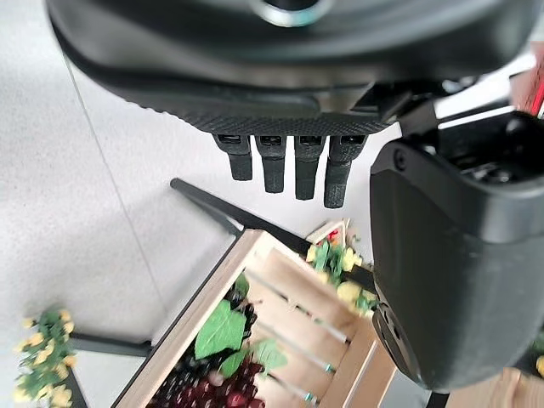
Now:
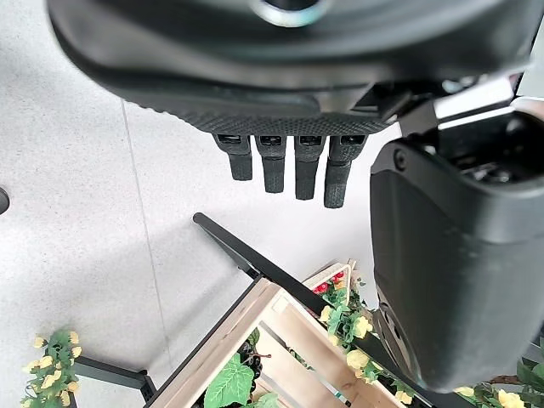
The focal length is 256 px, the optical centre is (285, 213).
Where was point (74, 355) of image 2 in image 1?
[67, 331]
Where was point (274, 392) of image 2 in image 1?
[273, 338]
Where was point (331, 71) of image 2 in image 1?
on the gripper
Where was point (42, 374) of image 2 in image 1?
[34, 351]
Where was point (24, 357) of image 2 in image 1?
[16, 339]
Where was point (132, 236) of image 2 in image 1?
[106, 207]
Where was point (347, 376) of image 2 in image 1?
[344, 316]
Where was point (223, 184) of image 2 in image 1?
[197, 149]
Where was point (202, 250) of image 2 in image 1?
[187, 217]
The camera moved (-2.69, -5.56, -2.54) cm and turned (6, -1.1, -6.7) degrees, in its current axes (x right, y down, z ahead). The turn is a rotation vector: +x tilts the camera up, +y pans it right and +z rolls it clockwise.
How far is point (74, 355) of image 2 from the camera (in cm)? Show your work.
Same point in image 1: (67, 331)
Lens distortion: small
With the camera's turn undone = (67, 331) rotated by (-6, 1.1, 6.7) degrees = (51, 335)
Disparity in x = 51 - 74 = -23 px
Pixels from centre = 51 - 285 = -234 px
Depth = (focal length * move right - pixels from centre * move ahead) / disparity = (256 * (-2.69) - (-234) * (-2.54)) / (-23) = (-688.64 - 594.36) / (-23) = -1283 / (-23) = 55.8 cm
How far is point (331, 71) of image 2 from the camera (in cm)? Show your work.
Same point in image 1: it moves with the camera, so can't triangulate
Depth by eye ~ 4.8 cm
